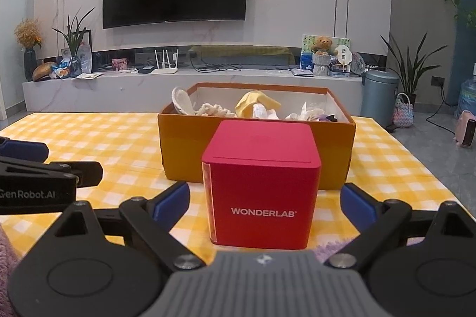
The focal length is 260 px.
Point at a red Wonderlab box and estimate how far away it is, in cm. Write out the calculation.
Pixel: (261, 167)
Endpoints: (203, 181), (317, 186)
Size in pixels = sqrt((317 - 203)^2 + (186 - 181)^2) = 114 px
Real size: about 11.2 cm
Distance from the camera = focal length * real size / size in pixels = 260 * 11.2 / 114 = 25.5 cm
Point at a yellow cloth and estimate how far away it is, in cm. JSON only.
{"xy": [243, 108], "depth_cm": 41.8}
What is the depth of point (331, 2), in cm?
186.0
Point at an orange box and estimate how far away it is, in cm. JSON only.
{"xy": [185, 135], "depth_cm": 37.2}
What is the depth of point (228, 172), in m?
0.246
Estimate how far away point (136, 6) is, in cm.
173.0
